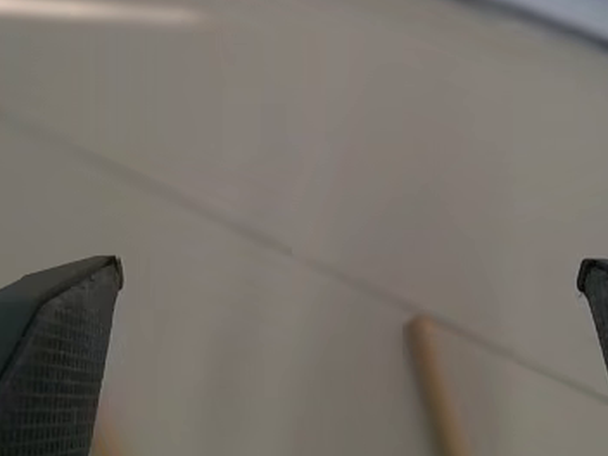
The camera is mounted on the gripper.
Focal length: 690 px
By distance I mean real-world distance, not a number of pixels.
point-to-point distance the spot at pixel column 341, row 303–the spot at pixel column 90, row 351 - 0.196 metres
camera depth of the spot at pixel column 341, row 303 - 0.280 metres
distance camera to the spot at pixel column 90, row 351 - 0.089 metres
estimated depth of the spot at pixel column 69, row 284 - 0.084 metres
the spot at pixel column 220, row 204 z-depth - 0.290 metres
shallower of the spot at pixel column 382, row 296 and the spot at pixel column 45, row 375 - the spot at pixel column 45, row 375
